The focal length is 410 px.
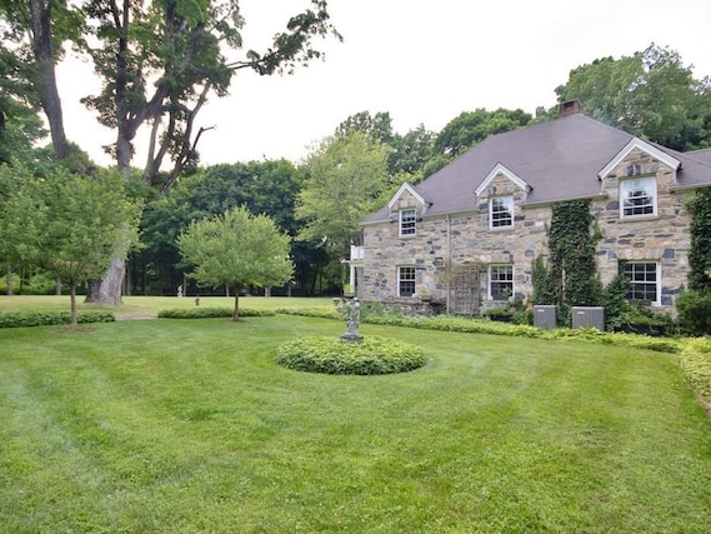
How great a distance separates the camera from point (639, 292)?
14.7 metres

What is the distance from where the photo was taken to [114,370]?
7.80 m

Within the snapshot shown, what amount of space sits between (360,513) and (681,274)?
14988mm

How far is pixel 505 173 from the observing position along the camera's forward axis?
1741 centimetres

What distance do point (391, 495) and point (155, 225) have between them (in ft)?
141

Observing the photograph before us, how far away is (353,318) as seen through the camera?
10009mm

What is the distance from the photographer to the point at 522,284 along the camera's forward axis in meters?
16.9

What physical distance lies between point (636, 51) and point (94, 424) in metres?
39.0

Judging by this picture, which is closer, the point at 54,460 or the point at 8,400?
the point at 54,460

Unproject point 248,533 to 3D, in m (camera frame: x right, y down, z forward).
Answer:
(-0.79, 1.94, 2.98)

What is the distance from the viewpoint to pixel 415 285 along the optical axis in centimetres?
2061

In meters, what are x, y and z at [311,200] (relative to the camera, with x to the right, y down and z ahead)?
(-3.64, -5.47, 33.84)

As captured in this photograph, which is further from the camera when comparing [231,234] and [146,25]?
[146,25]

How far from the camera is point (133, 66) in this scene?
1884cm

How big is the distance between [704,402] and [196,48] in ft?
77.2

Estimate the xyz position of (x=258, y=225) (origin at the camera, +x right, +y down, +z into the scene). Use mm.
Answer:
(-3794, -1601, 15855)

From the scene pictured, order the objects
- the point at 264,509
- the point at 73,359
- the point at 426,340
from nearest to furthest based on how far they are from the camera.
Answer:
the point at 264,509, the point at 73,359, the point at 426,340

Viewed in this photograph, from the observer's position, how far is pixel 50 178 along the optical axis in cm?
1263

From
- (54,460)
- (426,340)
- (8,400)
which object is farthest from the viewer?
(426,340)

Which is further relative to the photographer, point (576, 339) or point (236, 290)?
point (236, 290)

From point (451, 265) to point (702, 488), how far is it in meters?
15.4

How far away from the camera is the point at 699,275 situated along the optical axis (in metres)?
13.3

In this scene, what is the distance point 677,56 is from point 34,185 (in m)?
38.4
